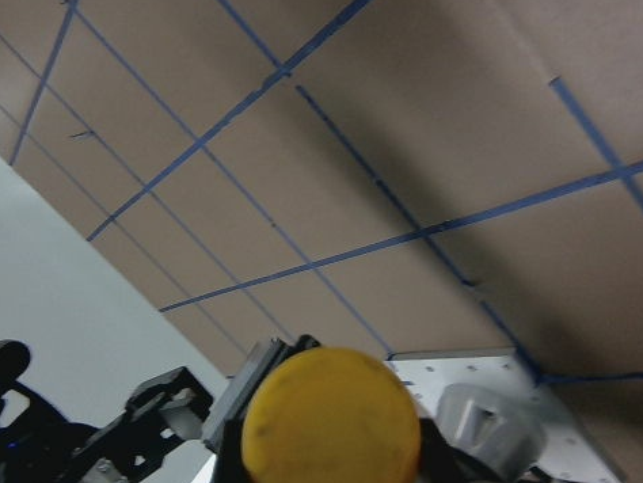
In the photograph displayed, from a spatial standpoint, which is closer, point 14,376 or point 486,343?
point 14,376

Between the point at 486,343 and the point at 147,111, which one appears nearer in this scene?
the point at 486,343

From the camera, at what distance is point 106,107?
3.087 feet

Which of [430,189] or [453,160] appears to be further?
[430,189]

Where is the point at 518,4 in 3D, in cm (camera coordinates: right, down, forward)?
(14.5, -17.5, 47.2)

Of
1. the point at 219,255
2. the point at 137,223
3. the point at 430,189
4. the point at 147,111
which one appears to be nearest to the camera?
the point at 430,189

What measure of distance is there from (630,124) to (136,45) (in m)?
0.57

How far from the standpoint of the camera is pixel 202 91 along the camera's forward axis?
0.77 meters

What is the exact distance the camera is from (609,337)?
67.9 cm

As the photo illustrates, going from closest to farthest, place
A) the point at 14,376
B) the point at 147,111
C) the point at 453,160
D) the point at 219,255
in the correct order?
the point at 14,376 < the point at 453,160 < the point at 147,111 < the point at 219,255

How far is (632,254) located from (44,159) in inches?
42.56

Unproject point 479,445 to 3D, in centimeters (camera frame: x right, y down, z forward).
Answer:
(20.3, 26.4, 83.4)

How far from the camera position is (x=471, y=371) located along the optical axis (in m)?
0.86

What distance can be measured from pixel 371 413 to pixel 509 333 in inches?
26.63

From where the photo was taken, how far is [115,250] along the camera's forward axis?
4.542 feet

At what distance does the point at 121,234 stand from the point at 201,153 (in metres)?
0.49

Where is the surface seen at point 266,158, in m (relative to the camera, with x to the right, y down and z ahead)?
(-0.070, -0.106, 0.798)

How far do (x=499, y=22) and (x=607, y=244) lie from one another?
0.23 meters

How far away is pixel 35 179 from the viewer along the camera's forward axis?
4.452 feet

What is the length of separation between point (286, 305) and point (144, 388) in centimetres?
71.4

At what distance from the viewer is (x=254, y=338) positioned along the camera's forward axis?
127.1cm

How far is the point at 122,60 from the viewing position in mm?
822

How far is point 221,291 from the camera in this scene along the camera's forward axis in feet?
3.93
